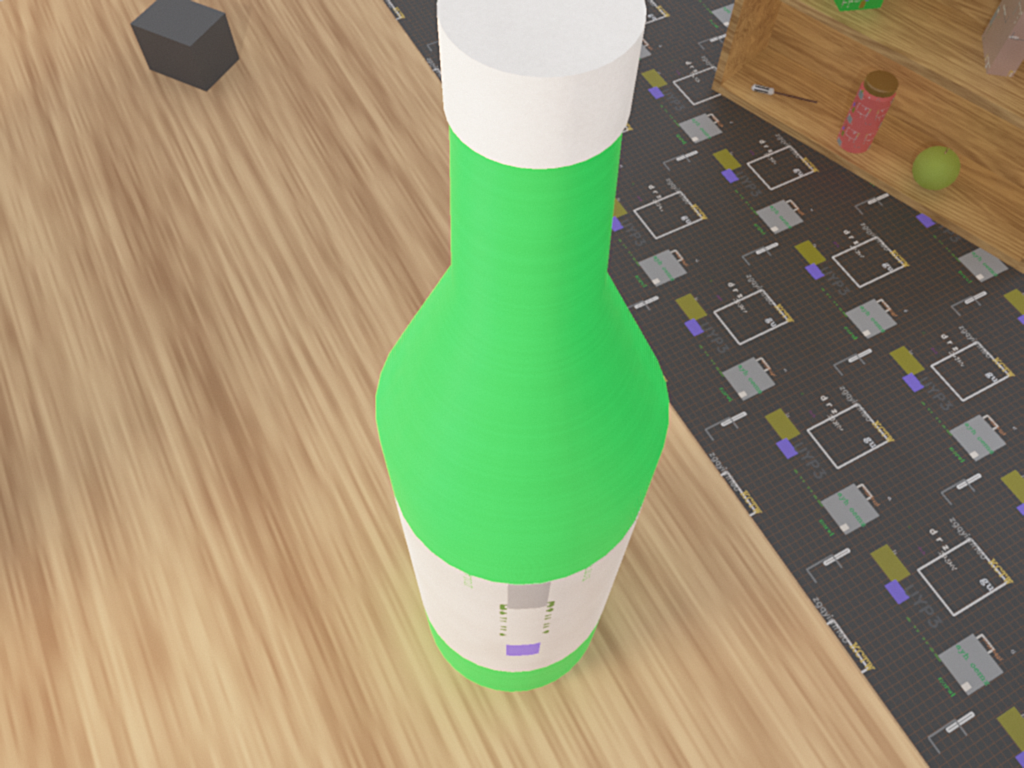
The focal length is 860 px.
Query: Give the depth of the bottle located at [525, 347] relative to the camera.
Result: Roughly 17.1 cm.
Query: At what distance from the camera does the block located at [186, 41] appear?
Result: Roughly 51.9 cm.
Query: Out of point [529, 372] and point [618, 124], which one is the farther away?
Result: Point [529, 372].
Query: Straight-line distance, the bottle located at [525, 347] to the block located at [186, 41]?
Result: Roughly 44.8 cm.
Query: distance from camera to point [967, 239]?
Result: Roughly 150.6 cm.
Query: Judge whether point [226, 24] lies more than 24 cm away from the camera. (Y/N)
Result: Y.
